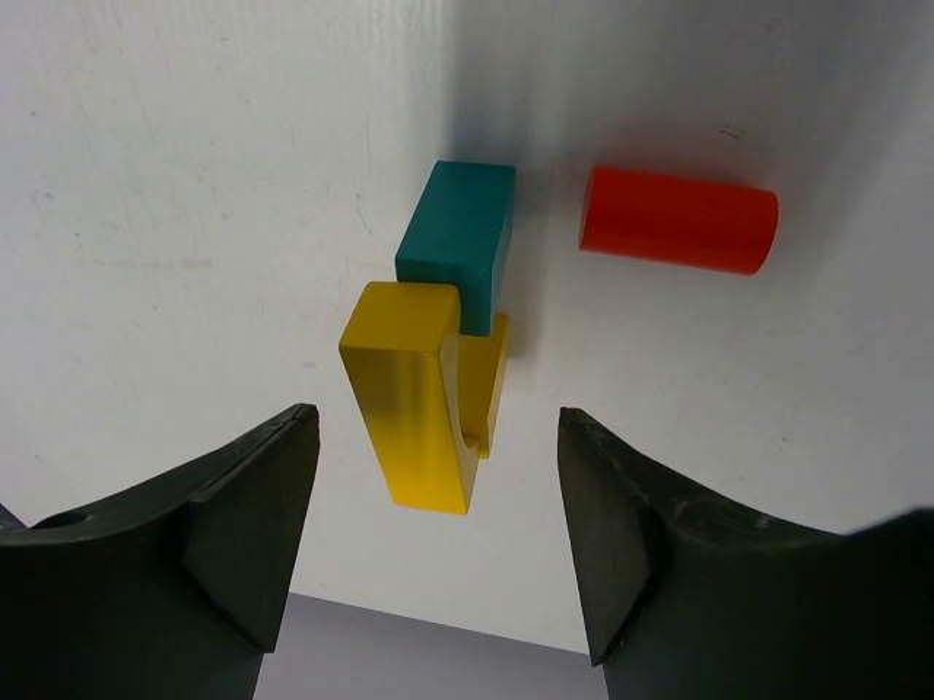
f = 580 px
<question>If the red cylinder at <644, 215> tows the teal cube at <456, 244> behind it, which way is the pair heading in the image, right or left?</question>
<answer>right</answer>
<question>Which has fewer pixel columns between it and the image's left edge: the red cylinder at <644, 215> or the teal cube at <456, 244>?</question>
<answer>the teal cube</answer>
